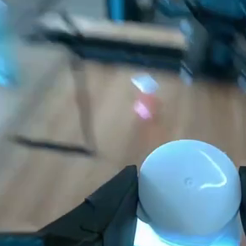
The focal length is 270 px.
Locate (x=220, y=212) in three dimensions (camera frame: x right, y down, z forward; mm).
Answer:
(34, 31, 90)

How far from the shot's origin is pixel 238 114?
41.9 cm

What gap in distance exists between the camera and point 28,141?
1.302 feet

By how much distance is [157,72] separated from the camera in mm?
516

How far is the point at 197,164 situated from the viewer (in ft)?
0.33

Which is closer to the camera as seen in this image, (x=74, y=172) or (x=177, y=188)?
(x=177, y=188)

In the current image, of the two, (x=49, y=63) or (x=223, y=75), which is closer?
(x=223, y=75)

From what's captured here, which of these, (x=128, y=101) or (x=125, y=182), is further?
(x=128, y=101)

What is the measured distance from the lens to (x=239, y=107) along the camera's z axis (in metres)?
0.43

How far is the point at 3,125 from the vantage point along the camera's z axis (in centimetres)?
42.3

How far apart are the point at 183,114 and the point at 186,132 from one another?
0.04 m

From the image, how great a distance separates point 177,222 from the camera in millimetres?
91

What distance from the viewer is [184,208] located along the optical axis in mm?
92

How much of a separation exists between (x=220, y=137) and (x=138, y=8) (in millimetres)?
1747

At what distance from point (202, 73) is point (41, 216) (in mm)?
349

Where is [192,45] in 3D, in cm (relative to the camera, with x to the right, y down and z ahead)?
(13.9, -15.6, 53.5)

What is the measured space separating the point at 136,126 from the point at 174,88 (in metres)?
0.12
